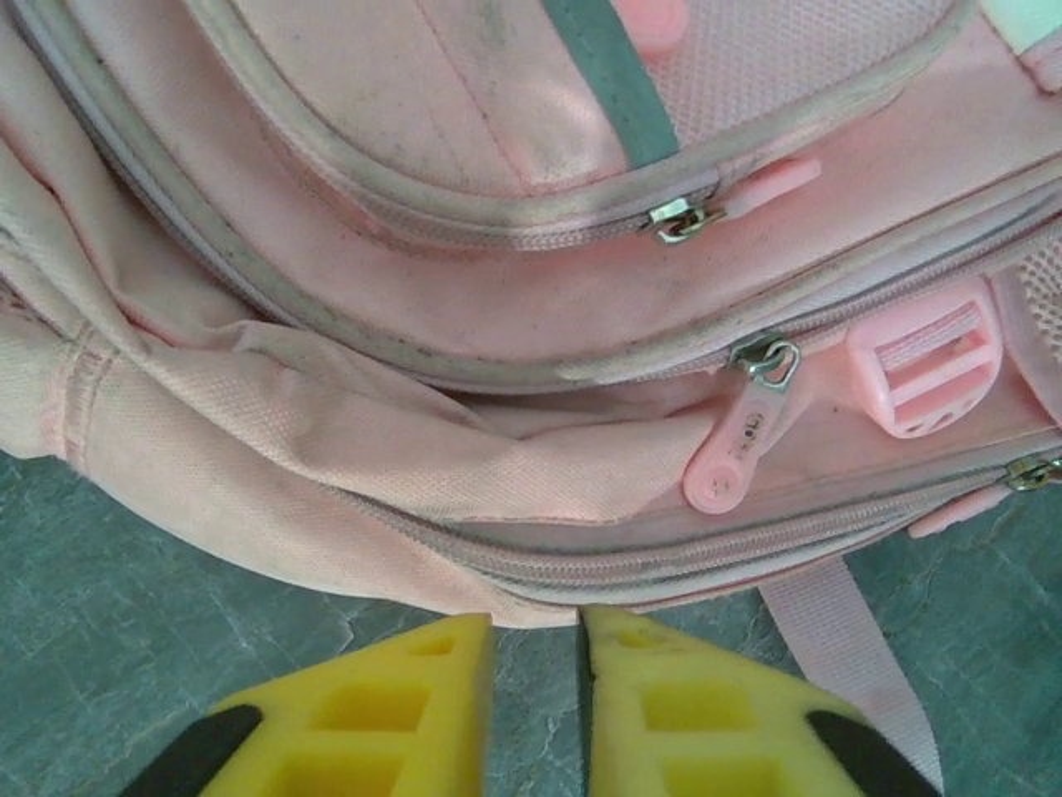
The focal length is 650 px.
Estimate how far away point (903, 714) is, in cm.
18.1
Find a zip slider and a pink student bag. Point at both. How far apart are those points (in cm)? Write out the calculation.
Zip slider: at (717, 480), depth: about 13.7 cm
Pink student bag: at (528, 311), depth: about 12.1 cm
Offset in the image plane: about 5.2 cm
Depth offset = 13.7 - 12.1 = 1.6 cm
Total distance = sqrt(offset in the image plane^2 + depth offset^2) = sqrt(5.2^2 + 1.6^2) = 5.4 cm
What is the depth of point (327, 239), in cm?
11.3
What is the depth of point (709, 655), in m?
0.074
